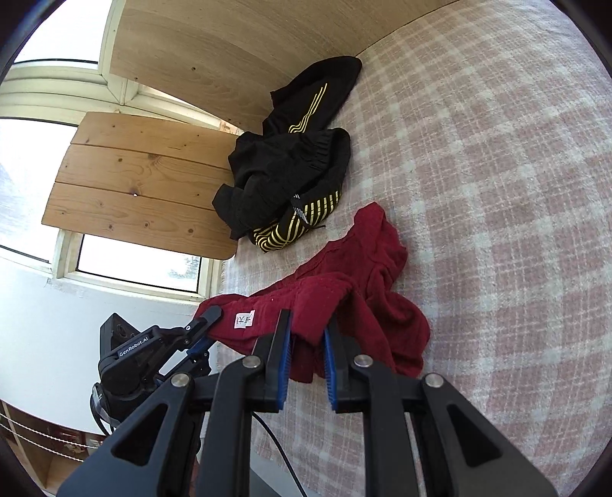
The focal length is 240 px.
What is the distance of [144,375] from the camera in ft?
0.48

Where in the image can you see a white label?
[245,319]

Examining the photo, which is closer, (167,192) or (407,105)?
(407,105)

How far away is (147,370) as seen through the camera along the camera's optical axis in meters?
0.15

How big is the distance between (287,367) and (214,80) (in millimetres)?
448

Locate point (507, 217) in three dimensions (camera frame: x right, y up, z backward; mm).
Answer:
(126, 24, -107)

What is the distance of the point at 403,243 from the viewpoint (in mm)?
168

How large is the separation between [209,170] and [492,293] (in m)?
0.47

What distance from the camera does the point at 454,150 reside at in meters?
0.14

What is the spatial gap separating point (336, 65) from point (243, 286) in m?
0.37

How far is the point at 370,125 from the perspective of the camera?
216mm

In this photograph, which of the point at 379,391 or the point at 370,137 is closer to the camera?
the point at 379,391

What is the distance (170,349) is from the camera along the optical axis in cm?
16.2

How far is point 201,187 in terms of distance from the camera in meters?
0.40

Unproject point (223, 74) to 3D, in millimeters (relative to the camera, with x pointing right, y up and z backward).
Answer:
(-145, 312, -298)

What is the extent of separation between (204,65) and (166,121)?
155 mm

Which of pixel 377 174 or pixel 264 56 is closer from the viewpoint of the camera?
pixel 377 174

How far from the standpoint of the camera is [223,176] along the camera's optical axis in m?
0.42
